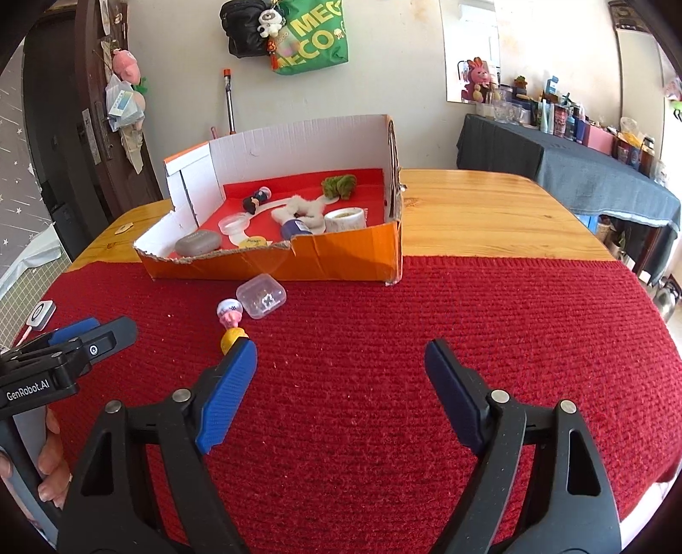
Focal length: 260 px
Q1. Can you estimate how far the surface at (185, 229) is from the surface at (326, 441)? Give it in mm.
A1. 321 mm

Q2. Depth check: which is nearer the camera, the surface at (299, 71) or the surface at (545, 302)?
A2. The surface at (545, 302)

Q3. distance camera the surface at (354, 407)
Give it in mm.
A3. 133 mm

